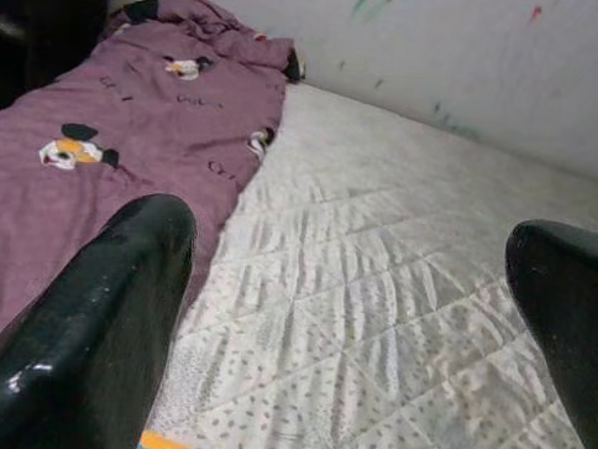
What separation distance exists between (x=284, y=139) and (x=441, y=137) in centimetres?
54.8

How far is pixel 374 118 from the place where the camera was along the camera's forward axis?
135.7cm

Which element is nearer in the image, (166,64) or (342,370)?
(342,370)

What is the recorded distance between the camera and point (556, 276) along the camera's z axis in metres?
0.083

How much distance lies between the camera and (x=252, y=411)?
0.518 metres

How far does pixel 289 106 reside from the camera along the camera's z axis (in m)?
1.231

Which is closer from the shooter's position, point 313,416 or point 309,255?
point 313,416

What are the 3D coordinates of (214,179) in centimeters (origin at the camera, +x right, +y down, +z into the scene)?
(-13.4, -7.2, 80.4)

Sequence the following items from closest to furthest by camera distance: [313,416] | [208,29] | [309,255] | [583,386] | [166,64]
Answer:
[583,386] → [313,416] → [309,255] → [166,64] → [208,29]

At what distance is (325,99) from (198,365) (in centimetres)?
96.7

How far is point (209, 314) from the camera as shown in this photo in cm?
60.4

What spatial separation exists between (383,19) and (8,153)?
1002 millimetres

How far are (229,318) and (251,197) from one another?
0.910 ft

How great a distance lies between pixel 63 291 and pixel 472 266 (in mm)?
865

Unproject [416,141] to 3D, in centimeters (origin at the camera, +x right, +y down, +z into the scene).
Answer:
(31.2, -21.9, 129.8)

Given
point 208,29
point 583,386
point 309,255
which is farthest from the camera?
point 208,29

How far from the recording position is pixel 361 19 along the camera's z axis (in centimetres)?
134.2

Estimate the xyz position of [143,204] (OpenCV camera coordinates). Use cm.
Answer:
(-2.8, -0.4, 9.4)

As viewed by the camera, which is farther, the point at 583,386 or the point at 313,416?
the point at 313,416

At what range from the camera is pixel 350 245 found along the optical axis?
0.806m

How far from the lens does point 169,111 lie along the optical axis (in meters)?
0.943

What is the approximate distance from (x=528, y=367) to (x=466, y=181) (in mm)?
590

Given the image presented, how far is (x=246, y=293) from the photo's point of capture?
65.0cm
